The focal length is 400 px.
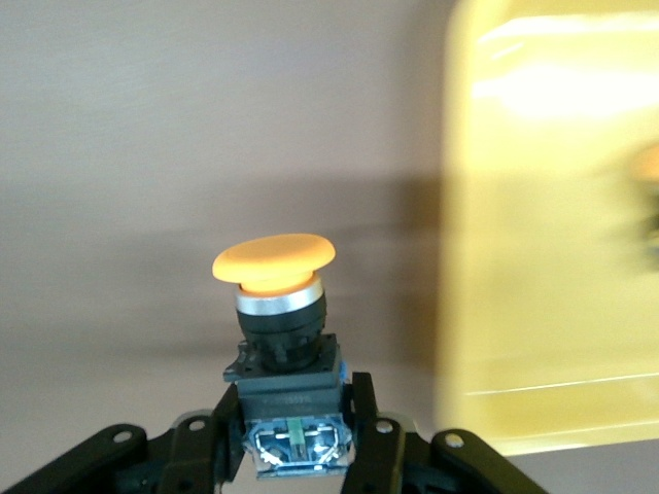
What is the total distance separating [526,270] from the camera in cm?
23.4

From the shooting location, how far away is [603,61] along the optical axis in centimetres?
20.8

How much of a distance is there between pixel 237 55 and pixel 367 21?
0.065m

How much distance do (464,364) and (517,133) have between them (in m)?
0.133

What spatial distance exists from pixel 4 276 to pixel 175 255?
8.9 cm

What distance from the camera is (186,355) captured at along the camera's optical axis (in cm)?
23.0

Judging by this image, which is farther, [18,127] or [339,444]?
[18,127]

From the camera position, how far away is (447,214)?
8.72 inches

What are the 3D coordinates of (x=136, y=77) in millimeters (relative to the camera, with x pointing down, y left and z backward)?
(-83, 95, -191)

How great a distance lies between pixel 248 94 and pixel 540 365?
238mm

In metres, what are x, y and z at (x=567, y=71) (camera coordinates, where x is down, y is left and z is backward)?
(-0.093, -0.124, -0.208)

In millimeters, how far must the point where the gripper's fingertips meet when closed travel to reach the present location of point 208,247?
97

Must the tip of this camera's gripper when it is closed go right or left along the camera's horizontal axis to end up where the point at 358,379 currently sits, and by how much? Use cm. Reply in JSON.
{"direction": "right", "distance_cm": 2.1}

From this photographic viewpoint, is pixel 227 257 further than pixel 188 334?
No

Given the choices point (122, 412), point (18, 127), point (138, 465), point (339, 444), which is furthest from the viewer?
point (122, 412)

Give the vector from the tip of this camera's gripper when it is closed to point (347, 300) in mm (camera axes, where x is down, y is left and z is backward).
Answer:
(-30, -20, -66)

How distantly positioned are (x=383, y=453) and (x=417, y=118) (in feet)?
0.533

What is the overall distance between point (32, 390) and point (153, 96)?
181 millimetres

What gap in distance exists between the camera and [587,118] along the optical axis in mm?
215

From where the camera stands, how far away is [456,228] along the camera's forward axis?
214mm

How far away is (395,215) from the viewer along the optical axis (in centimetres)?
21.9

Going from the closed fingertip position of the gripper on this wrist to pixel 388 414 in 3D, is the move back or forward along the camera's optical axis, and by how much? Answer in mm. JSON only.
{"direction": "back", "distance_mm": 39}

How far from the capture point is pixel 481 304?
0.236 m

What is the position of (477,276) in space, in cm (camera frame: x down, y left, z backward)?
(1.6, -8.4, -23.0)

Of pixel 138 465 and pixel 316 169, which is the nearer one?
pixel 138 465

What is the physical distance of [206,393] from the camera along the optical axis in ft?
0.780

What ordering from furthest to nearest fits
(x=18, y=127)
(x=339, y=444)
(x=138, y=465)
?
(x=18, y=127), (x=339, y=444), (x=138, y=465)
